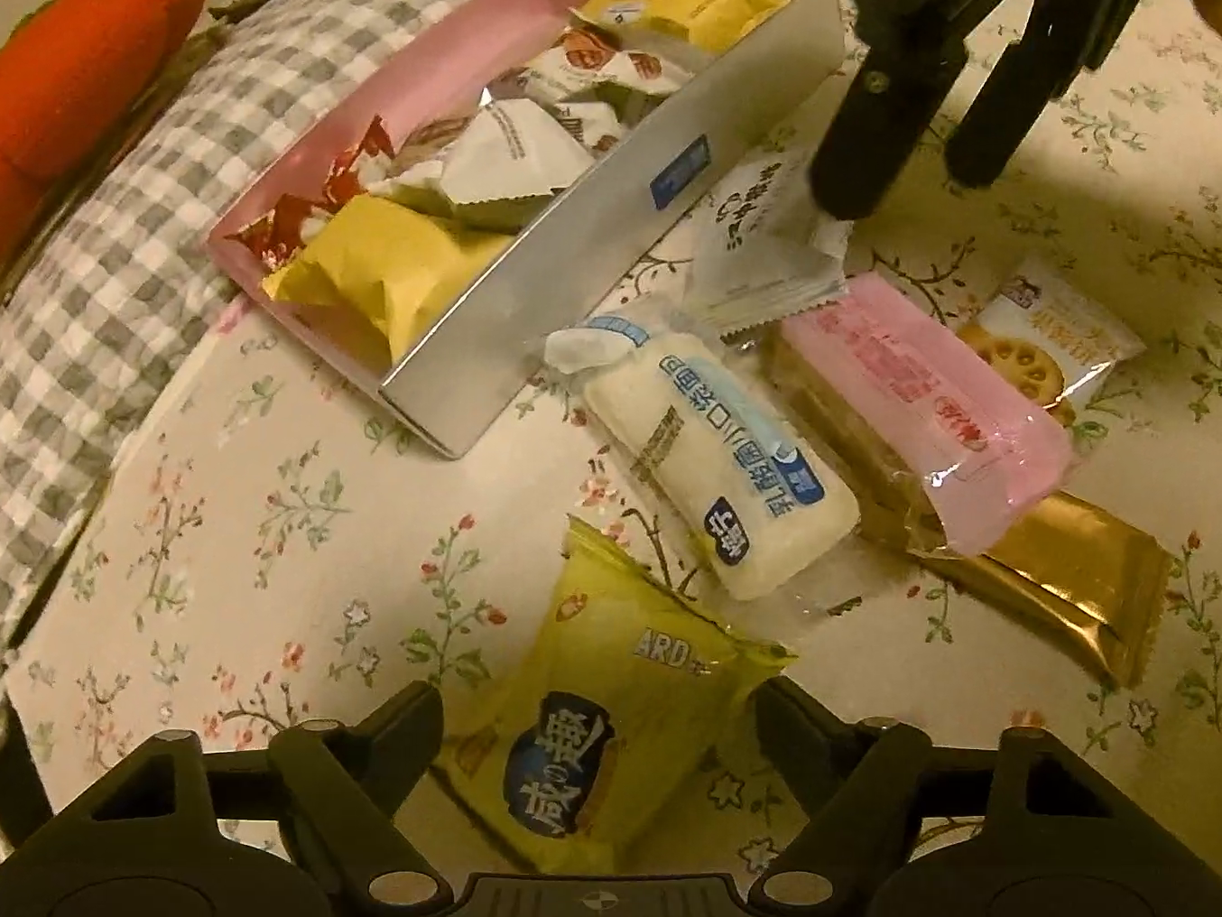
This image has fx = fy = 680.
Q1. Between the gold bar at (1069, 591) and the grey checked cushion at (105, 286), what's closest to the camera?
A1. the gold bar

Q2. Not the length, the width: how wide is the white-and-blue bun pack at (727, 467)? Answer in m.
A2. about 0.037 m

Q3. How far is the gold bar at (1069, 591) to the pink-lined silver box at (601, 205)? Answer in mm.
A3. about 173 mm

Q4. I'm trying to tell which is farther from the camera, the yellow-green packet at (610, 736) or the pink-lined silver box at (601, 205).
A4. the pink-lined silver box

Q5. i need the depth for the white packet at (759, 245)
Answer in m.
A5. about 0.175 m

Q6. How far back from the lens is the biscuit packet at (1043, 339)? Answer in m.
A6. about 0.156 m

